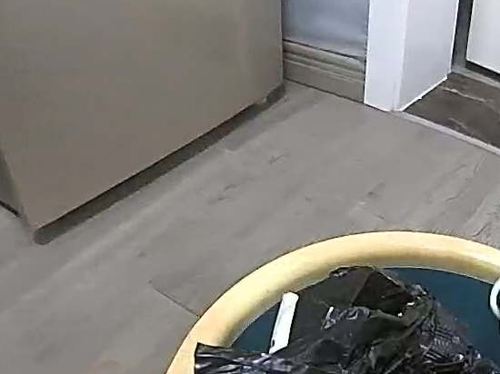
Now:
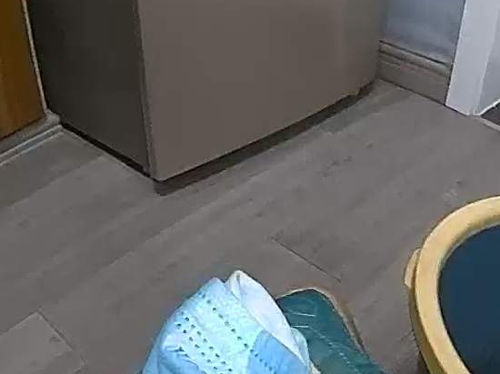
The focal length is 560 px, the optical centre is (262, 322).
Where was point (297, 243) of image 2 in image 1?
[177, 287]
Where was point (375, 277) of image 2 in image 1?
hidden
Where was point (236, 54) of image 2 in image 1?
[100, 82]
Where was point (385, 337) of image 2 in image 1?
out of view
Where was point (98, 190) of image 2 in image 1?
out of view
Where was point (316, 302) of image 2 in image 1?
out of view
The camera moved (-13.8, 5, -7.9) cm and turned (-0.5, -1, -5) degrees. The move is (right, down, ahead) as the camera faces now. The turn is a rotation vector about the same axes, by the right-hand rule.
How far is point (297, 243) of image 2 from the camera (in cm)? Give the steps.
In image 1: (177, 287)
Lens distortion: small
Without the rotation = (177, 287) rotated by (0.5, 1, 5) degrees = (190, 275)
Shift in x = 190 - 297 = -107 px
Pixels from centre = 190 - 262 = -72 px
Depth = (focal length * move right - pixels from centre * move ahead) / shift = (560 * (-13.8) - (-72) * (-7.9)) / (-107) = (-7728 - 568.8) / (-107) = -8296.8 / (-107) = 77.5 cm
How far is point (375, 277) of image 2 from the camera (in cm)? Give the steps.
In image 1: hidden, so can't triangulate
Depth ≈ 72.6 cm
